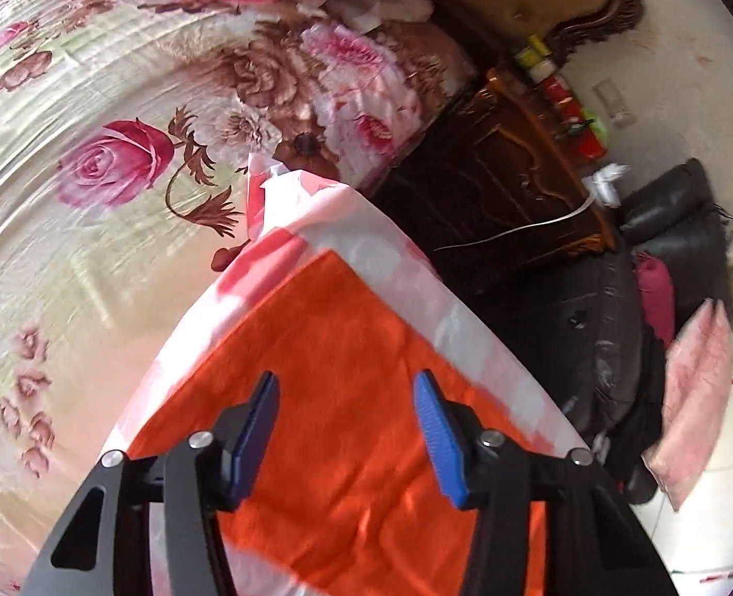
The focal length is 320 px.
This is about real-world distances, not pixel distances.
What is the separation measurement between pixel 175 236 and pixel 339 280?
18.8 centimetres

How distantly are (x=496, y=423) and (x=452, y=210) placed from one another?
0.773 meters

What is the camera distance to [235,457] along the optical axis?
0.228ft

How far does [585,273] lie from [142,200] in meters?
0.981

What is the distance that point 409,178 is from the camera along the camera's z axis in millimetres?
910

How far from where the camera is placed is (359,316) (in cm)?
20.8

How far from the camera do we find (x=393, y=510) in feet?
0.610

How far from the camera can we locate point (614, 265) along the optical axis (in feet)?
2.214

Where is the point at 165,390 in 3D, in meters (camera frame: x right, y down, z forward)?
(-0.107, 0.050, 0.142)

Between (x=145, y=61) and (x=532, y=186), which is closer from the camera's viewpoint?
(x=145, y=61)

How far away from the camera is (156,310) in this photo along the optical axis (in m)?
0.252

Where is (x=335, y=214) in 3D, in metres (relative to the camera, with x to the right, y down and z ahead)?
(-0.021, -0.058, 0.216)

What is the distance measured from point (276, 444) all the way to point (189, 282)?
191 millimetres

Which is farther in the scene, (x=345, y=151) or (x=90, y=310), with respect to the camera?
(x=345, y=151)

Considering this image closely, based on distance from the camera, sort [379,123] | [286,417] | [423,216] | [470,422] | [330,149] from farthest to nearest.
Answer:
[423,216]
[379,123]
[330,149]
[286,417]
[470,422]

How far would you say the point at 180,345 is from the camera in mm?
157

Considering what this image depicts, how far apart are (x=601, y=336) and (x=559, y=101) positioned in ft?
2.176

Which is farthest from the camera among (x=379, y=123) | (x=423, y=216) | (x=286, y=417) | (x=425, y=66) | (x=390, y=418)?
(x=423, y=216)

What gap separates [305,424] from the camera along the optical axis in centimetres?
17.4

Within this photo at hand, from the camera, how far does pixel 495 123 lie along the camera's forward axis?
647 millimetres

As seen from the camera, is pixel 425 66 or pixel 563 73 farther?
pixel 563 73

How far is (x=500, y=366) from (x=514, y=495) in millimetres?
235

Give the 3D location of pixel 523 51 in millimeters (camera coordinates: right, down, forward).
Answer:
(476, -724, 645)
